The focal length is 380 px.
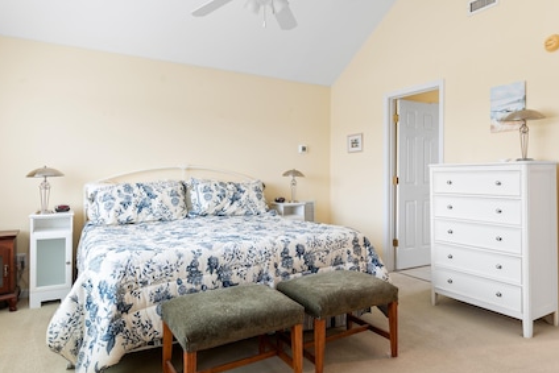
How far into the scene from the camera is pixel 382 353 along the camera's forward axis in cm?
249

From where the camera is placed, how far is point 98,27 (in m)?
3.79

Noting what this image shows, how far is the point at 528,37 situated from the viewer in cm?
302

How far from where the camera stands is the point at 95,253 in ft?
7.80

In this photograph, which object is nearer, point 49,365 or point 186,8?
point 49,365

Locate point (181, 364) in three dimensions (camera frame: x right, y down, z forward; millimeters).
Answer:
(-596, 1089, 2406)

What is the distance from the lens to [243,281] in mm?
2463

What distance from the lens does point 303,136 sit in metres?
5.29

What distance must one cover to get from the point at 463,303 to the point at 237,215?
236 centimetres

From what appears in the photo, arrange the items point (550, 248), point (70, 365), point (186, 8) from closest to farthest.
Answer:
point (70, 365) → point (550, 248) → point (186, 8)

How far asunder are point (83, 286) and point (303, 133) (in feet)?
11.8

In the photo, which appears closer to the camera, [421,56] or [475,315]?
[475,315]

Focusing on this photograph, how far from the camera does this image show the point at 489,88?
131 inches

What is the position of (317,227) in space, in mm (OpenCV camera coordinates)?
(322, 337, 3186)

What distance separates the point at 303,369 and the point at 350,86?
150 inches

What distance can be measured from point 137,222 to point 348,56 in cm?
330

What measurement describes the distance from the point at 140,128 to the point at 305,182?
7.35 feet

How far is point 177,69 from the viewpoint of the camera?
175 inches

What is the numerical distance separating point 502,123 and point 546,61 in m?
0.57

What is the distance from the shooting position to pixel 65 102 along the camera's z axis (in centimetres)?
393

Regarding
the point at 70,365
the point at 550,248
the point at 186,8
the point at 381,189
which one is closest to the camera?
the point at 70,365

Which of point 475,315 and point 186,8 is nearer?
point 475,315

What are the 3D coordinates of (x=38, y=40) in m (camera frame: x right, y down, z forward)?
(-2.34, -1.44, 3.81)
